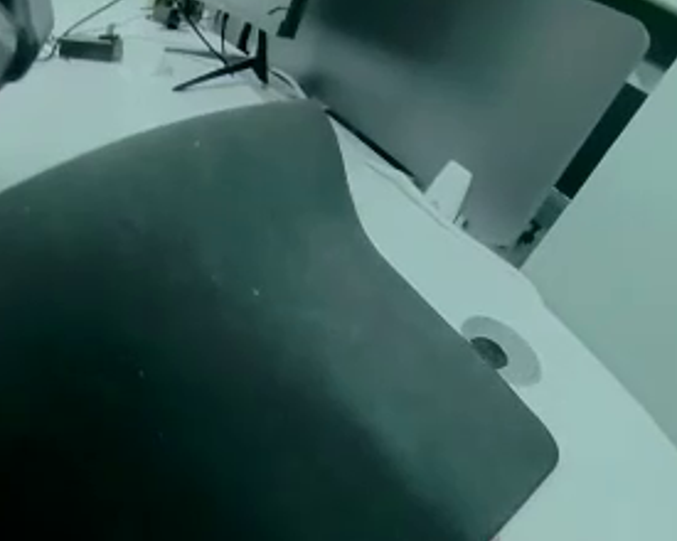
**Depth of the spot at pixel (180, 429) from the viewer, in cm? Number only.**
13.7

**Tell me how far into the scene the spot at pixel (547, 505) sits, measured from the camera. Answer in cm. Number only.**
13.9

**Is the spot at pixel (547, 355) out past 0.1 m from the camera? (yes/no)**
yes

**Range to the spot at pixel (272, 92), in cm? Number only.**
61.4

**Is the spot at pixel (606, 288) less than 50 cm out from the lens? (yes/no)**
yes

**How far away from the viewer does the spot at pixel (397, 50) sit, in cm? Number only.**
46.6

